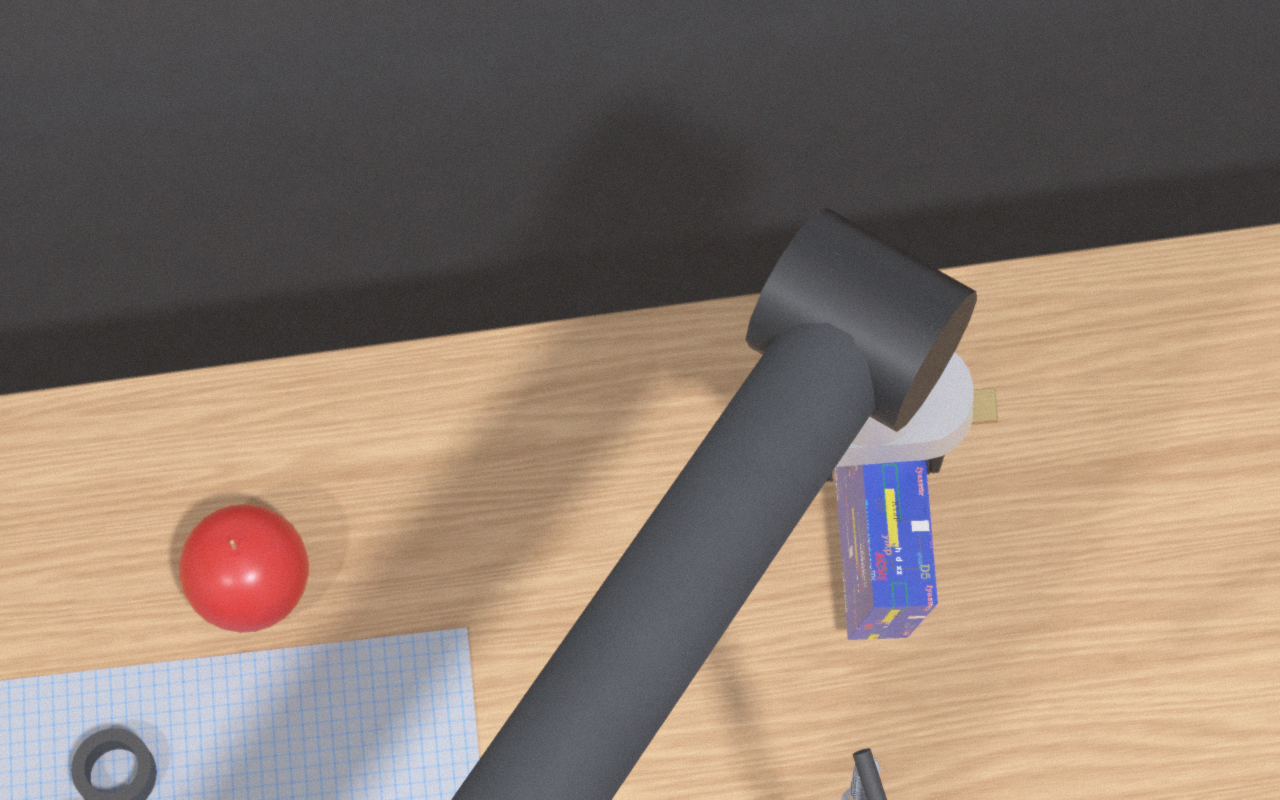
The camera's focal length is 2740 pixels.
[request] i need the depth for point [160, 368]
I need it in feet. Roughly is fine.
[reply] approximately 7 feet
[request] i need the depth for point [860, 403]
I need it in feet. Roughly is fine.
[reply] approximately 4 feet
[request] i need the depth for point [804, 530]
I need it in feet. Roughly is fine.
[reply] approximately 6 feet
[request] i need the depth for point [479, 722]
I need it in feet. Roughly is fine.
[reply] approximately 5 feet
